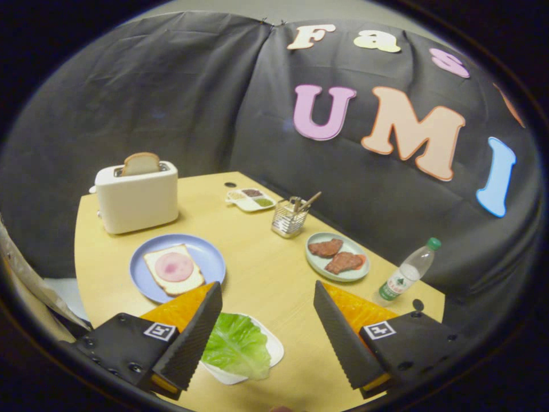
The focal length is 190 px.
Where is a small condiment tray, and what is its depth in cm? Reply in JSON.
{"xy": [250, 199], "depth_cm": 70.7}
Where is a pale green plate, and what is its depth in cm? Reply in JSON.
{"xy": [316, 265], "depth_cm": 44.0}
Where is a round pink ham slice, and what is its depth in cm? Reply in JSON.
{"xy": [174, 266], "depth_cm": 33.7}
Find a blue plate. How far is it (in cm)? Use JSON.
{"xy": [206, 256], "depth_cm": 40.6}
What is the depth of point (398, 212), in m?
0.550
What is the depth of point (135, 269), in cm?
29.2
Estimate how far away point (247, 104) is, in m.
0.870
